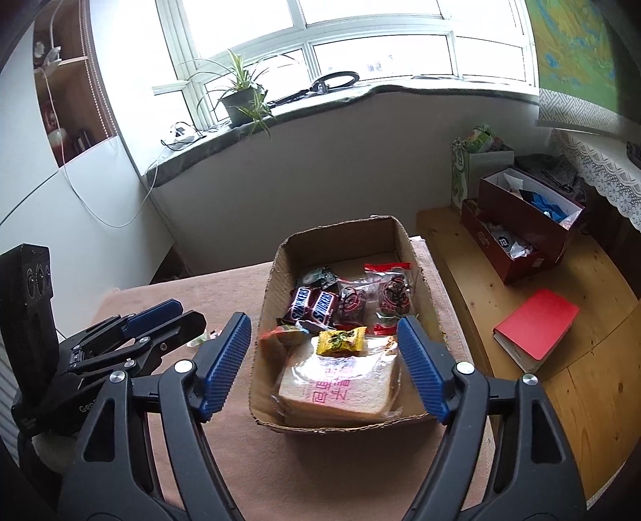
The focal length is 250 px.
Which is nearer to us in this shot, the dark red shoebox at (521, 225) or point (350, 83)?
the dark red shoebox at (521, 225)
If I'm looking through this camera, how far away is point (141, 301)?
about 43.6 cm
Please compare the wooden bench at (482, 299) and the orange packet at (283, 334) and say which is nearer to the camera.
the orange packet
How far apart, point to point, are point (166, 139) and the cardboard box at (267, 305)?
about 105.8 cm
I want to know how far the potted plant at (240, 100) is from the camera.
about 64.3 cm
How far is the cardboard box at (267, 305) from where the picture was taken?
about 27.3 cm
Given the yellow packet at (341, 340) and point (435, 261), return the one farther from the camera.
point (435, 261)
